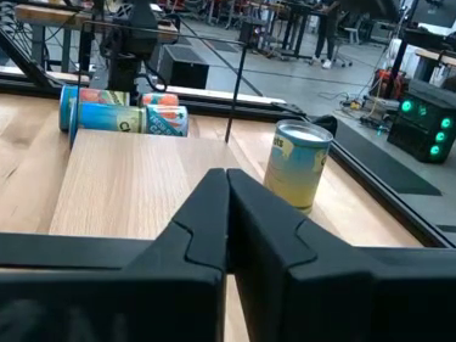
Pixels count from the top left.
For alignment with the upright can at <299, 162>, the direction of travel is right.
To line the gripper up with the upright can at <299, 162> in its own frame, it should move 11 cm right and 15 cm down.
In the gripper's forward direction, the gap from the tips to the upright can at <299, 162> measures 32 cm.
